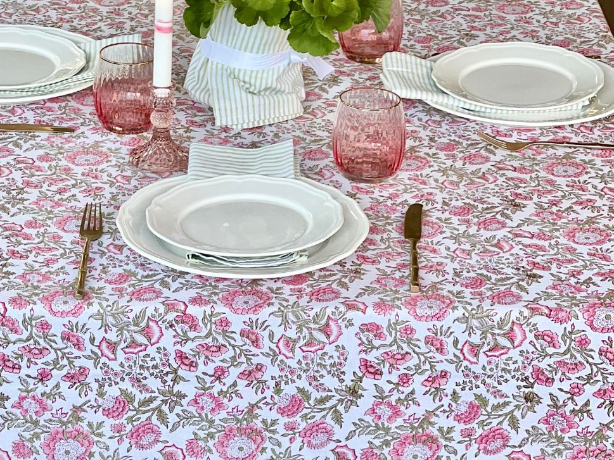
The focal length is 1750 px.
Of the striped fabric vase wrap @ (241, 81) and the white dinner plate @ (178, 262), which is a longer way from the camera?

The striped fabric vase wrap.

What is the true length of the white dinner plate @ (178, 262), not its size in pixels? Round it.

Approximately 0.3 m.

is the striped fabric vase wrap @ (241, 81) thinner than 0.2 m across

Yes.

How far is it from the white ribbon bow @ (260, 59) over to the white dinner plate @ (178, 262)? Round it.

Approximately 0.4 m.

